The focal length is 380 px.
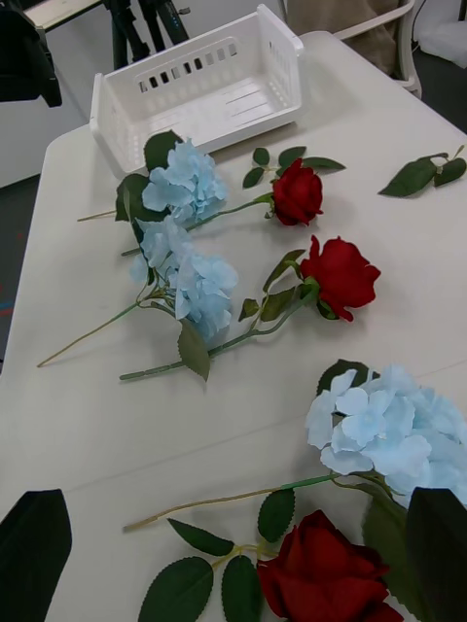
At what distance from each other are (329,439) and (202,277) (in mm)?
229

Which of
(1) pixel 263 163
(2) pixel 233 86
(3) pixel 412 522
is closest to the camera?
(3) pixel 412 522

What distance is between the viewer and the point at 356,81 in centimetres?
71.7

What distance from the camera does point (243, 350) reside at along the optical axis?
436 mm

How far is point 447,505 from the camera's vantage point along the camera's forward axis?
8.3 centimetres

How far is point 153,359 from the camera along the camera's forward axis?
46.4 cm

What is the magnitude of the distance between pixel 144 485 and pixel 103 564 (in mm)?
73

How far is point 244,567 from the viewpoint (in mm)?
308

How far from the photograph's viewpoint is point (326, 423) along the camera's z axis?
0.933ft

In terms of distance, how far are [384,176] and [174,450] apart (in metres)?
0.460

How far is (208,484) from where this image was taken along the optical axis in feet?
1.178

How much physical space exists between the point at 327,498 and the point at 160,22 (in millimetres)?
1208

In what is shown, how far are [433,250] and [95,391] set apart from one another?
1.422 ft

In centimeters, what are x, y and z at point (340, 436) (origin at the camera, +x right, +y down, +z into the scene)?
(7.4, 8.3, 25.3)

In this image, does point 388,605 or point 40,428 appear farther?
point 40,428

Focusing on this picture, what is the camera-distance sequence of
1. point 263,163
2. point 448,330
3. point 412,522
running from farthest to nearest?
point 263,163, point 448,330, point 412,522

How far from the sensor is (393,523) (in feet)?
0.951

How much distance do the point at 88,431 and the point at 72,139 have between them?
2.560 feet

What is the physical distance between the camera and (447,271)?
16.63 inches

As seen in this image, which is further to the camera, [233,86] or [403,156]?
[233,86]

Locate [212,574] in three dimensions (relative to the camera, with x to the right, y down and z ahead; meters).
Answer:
(-0.013, 0.213, 0.307)

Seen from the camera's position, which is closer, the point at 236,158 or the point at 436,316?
the point at 436,316

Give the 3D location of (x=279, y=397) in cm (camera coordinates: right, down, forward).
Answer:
(5.2, 8.7, 39.1)
